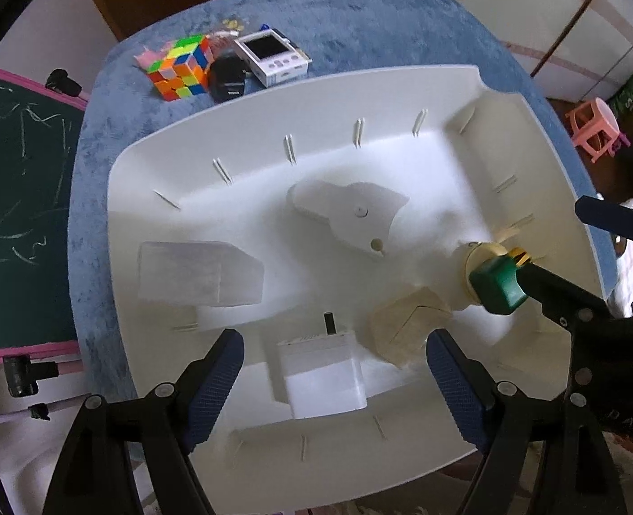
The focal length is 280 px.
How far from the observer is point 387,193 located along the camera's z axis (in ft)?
0.655

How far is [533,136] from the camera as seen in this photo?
14.8cm

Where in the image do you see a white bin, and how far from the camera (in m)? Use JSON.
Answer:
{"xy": [489, 94], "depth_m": 0.172}

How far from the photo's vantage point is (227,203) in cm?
22.1

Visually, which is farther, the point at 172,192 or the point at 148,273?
the point at 172,192

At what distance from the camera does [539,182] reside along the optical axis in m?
0.159

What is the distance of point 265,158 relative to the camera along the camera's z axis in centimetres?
21.2

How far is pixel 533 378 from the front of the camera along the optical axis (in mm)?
138

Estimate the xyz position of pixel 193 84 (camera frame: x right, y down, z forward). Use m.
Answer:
(-0.134, -0.184, 0.232)

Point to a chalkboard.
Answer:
(17, 206)

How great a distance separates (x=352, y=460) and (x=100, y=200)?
1.090ft

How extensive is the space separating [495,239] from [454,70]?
0.148m

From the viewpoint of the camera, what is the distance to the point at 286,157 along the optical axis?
220mm

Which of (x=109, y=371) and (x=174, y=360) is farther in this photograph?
(x=109, y=371)

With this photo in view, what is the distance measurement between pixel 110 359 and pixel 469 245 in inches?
13.67

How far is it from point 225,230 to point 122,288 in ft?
0.334

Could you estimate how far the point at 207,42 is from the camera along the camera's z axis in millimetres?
218

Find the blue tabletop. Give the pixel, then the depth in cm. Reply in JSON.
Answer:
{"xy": [377, 26], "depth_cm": 26.6}

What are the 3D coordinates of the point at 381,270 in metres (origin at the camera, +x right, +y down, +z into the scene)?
(0.049, 0.010, 0.208)

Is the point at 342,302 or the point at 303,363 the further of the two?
the point at 342,302
